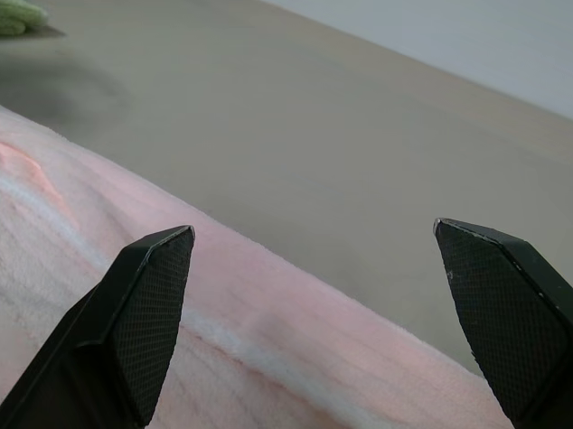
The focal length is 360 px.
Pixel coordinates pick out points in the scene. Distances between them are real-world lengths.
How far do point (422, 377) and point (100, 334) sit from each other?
148 millimetres

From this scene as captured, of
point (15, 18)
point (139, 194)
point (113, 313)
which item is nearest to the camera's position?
point (113, 313)

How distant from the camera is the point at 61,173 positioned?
0.728 feet

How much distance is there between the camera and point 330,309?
0.182 metres

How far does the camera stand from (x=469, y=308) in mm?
86

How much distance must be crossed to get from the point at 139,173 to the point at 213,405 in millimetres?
164

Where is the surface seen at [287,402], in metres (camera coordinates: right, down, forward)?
(0.001, 0.075, 0.142)

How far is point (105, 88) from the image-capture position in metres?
0.350

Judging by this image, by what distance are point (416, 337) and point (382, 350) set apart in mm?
22

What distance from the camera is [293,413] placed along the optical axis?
0.139 metres

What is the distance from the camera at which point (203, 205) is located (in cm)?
23.1

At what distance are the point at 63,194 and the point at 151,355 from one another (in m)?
0.178

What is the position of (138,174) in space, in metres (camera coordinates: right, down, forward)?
(-0.101, -0.027, 0.241)

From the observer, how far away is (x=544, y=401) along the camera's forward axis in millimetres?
63

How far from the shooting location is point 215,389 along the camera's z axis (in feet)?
0.463

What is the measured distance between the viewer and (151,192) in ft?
0.739

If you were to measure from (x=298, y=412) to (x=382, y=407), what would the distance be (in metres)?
0.036

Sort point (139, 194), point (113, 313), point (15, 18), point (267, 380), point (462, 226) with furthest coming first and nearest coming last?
point (15, 18), point (139, 194), point (267, 380), point (462, 226), point (113, 313)

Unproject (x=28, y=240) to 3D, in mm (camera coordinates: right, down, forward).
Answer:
(-135, 14, 183)

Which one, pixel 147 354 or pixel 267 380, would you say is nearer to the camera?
pixel 147 354

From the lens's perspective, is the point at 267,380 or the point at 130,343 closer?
the point at 130,343

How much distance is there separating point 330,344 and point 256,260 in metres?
0.060

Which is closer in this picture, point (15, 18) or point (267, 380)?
point (267, 380)
